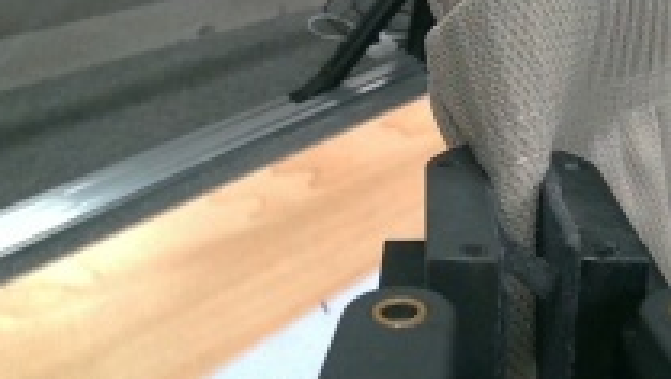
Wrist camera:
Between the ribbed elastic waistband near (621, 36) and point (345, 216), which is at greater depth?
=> Point (345, 216).
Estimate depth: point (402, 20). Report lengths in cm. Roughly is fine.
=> 167 cm.
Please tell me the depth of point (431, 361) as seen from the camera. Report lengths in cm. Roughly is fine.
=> 6 cm.
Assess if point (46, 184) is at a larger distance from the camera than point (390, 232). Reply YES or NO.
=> YES.
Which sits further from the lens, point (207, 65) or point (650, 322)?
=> Point (207, 65).
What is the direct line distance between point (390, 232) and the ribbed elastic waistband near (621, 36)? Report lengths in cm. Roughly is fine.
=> 26 cm.
